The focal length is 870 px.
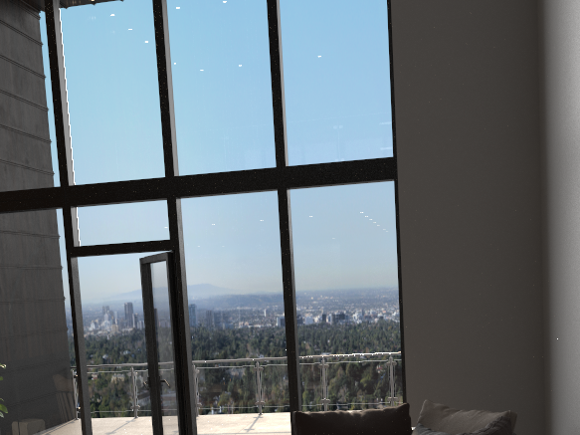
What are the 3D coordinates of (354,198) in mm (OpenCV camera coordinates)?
(477, -130, 6615)

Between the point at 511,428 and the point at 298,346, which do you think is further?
the point at 298,346

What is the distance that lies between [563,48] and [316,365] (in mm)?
2871

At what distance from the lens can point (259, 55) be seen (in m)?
6.82

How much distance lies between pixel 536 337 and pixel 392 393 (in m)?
1.13

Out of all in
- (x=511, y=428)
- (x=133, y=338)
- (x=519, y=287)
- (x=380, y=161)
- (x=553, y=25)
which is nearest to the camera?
(x=511, y=428)

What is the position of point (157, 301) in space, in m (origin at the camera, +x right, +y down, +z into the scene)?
(-1.11, 0.69, 7.28)

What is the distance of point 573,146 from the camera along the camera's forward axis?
4.54m

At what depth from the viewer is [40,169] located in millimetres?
7075

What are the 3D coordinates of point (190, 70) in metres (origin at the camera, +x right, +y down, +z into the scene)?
(-0.75, -1.08, 6.90)

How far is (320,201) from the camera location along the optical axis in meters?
6.66

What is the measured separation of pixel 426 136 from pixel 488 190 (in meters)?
0.57

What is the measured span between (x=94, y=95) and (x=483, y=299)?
11.0ft

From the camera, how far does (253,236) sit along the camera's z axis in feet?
22.1

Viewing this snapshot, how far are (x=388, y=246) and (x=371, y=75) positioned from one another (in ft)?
4.02

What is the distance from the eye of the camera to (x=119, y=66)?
23.0 feet

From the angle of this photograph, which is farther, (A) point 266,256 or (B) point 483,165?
(A) point 266,256

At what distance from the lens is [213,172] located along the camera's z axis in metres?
6.82

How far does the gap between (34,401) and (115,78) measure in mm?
2637

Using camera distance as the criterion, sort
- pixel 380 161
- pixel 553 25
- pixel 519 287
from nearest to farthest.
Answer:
pixel 553 25 < pixel 519 287 < pixel 380 161

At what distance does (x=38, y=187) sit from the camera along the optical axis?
23.2ft

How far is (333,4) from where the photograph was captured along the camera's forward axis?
6.74 meters

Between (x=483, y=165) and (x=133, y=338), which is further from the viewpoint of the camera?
(x=133, y=338)
